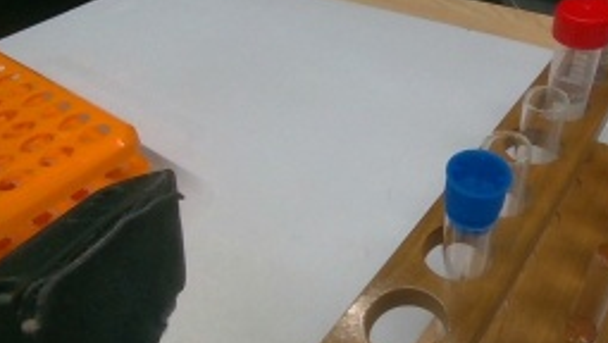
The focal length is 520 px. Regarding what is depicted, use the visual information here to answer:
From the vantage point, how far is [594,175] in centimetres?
26.0

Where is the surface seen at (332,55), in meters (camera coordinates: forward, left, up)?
(0.435, -0.025, 0.097)

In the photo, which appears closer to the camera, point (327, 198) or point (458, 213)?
point (458, 213)

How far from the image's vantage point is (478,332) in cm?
13.6

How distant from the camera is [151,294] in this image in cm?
8.0

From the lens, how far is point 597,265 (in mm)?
158

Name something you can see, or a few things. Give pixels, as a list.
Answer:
- wooden rack (497, 315)

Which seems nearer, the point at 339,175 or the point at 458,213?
the point at 458,213

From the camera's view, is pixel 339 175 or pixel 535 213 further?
pixel 339 175

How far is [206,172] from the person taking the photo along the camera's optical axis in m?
0.345

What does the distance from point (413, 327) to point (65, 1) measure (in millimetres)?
1221

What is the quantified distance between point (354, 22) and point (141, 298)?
432 mm

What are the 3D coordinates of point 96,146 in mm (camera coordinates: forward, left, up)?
(299, 110, 14)

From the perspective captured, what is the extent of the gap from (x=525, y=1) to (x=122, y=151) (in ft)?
6.021

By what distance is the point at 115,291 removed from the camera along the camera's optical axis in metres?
0.073

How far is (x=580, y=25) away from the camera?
0.162 meters

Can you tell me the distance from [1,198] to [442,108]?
0.860ft

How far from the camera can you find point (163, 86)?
0.439m
